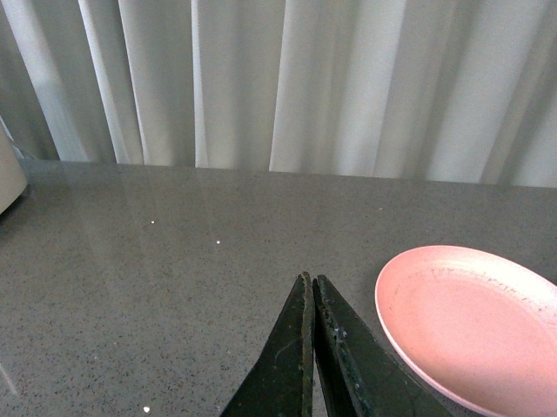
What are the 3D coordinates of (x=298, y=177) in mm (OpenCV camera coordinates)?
(40, -72, 699)

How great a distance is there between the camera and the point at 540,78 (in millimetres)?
587

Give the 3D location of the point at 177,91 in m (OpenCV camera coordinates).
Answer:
(-0.192, -0.232, 0.658)

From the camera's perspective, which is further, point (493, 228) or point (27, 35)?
point (27, 35)

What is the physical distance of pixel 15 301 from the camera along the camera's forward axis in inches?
16.07

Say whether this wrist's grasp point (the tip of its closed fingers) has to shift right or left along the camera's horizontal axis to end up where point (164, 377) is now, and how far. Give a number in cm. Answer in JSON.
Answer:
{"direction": "left", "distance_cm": 11.6}

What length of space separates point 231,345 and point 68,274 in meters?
0.250

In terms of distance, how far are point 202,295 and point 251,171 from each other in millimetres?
358

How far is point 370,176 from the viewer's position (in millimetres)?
705

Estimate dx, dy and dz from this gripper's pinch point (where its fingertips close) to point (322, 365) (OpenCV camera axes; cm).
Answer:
(0.2, 1.6, -1.7)

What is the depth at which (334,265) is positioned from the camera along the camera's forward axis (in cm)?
46.8

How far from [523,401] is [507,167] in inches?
20.16

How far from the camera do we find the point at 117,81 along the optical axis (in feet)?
2.060

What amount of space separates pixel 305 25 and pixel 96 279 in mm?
484

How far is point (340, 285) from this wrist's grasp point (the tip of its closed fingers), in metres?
0.347

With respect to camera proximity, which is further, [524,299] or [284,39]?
[284,39]

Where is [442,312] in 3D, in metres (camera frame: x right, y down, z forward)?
(0.187, 0.113, 0.392)

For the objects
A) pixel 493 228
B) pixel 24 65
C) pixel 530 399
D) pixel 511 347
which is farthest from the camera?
pixel 24 65

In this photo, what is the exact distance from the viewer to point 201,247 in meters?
0.501

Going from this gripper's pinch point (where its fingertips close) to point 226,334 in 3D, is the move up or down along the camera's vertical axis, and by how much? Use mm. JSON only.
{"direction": "down", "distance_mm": 108}

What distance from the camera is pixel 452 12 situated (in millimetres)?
540

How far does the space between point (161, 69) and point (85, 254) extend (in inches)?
13.70

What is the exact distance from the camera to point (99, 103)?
0.695m

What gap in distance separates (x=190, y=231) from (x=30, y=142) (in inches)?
19.35

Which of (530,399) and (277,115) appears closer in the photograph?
(530,399)

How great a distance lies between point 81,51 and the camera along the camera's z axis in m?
0.634

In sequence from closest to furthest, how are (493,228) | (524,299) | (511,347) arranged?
(511,347), (524,299), (493,228)
